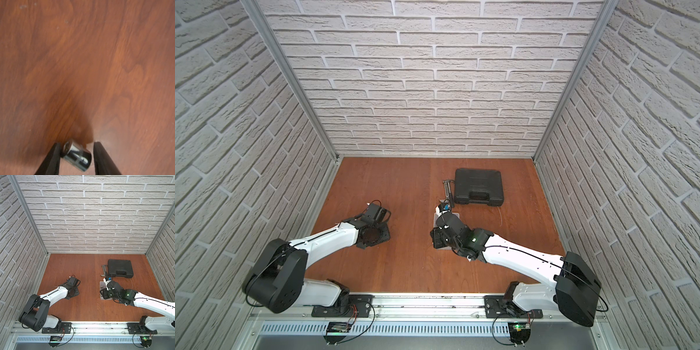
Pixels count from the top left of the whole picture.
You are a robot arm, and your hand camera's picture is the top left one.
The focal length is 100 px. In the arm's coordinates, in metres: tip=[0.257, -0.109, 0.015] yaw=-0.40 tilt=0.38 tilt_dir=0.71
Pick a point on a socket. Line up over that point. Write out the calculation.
Socket: pixel (77, 156)
Spot straight below the gripper: (78, 144)
Gap right in the picture ≈ -0.003 m
Gap up in the picture ≈ -0.001 m
Picture right, in the arm's axes = (cos(yaw), sin(yaw)) = (cos(-0.40), sin(-0.40)) = (0.921, -0.389)
Picture up, in the arm's axes = (-sin(yaw), cos(yaw)) = (0.389, 0.921)
Move = gap right · picture right + gap up · picture up = -0.003 · (0.921, -0.389) + (-0.001) · (0.389, 0.921) = (-0.003, 0.000) m
Target = tip + move = (0.257, -0.109) + (-0.003, 0.000) = (0.254, -0.109) m
Distance to move = √((-0.003)² + 0.000²) = 0.003 m
Lined up already (within 0.02 m)? 0.003 < 0.02, so yes
